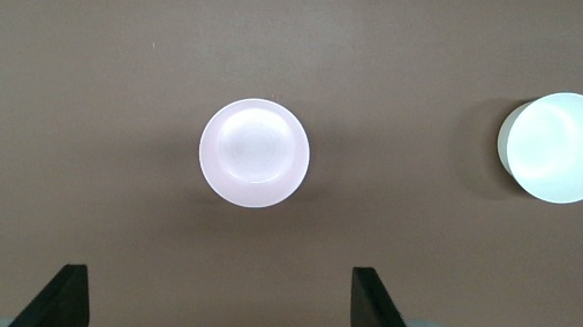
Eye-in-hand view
How much more forward travel do the fingers need to be level with the pink bowl at pixel <255, 153>? -> Approx. 14.2 inches.
How much lateral travel brings the tool tip in line with the pink bowl at pixel <255, 153>? -> Right 0.6 inches.
